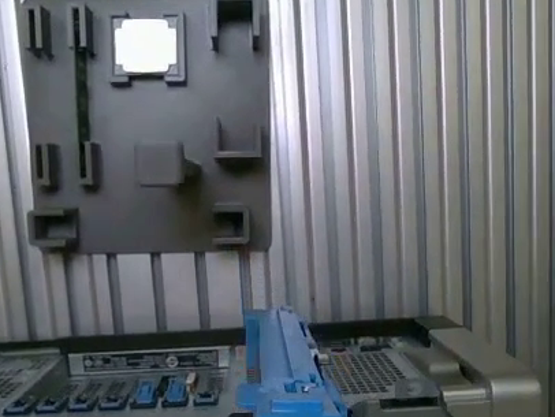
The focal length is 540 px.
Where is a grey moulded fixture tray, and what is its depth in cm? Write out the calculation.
Pixel: (148, 88)
Opposite edges: (29, 125), (269, 121)
Apparent span = √((269 − 29)² + (125 − 121)²) = 240 px
Real span ≈ 20.2 cm
Depth = focal length × real span / apparent span = 540 × 20.2 / 240 = 45.5 cm
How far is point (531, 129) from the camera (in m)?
0.468
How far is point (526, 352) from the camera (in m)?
0.490
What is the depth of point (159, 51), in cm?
43.8
